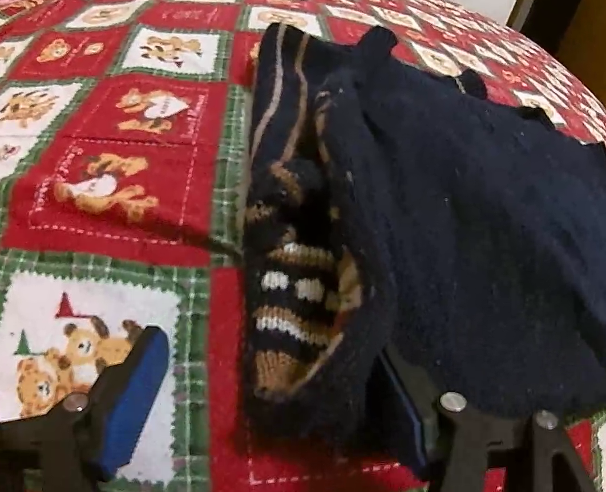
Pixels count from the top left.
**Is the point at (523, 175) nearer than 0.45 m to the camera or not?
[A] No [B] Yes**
B

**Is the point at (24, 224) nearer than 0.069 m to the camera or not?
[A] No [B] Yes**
A

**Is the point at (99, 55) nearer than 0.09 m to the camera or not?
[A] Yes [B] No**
B

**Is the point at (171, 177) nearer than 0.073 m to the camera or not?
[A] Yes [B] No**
B

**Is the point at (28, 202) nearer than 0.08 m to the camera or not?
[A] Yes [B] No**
B

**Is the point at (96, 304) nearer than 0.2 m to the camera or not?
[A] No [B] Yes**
B

